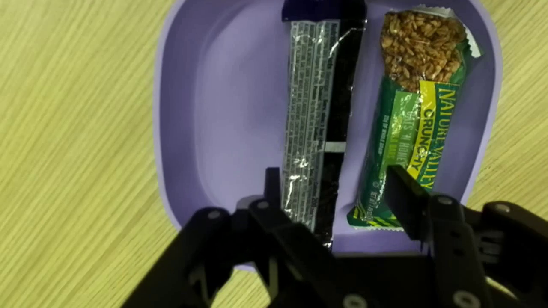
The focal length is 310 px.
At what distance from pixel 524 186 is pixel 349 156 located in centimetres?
12.8

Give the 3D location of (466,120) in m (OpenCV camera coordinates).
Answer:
(0.107, -0.017, 0.178)

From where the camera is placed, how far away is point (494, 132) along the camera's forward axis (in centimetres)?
20.7

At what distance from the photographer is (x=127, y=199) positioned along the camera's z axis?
218 millimetres

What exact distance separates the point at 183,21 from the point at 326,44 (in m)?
0.075

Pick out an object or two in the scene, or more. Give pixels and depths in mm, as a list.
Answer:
- purple tray (240, 107): 197 mm
- green granola bar (411, 115): 175 mm
- silver printed strip (310, 107): 175 mm

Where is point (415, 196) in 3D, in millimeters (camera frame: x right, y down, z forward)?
(57, 19, 128)

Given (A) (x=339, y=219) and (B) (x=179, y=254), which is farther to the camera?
(A) (x=339, y=219)

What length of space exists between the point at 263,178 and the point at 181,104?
0.235ft

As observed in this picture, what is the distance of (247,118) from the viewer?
0.200m

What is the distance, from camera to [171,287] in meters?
0.080

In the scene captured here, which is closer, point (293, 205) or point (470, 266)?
point (470, 266)

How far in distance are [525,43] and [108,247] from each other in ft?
1.015

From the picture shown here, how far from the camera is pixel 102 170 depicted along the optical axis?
210 millimetres

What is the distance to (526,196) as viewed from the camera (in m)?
0.222

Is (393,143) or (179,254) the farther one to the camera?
(393,143)

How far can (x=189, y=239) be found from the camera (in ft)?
0.329

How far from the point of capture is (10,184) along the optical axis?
0.212 m
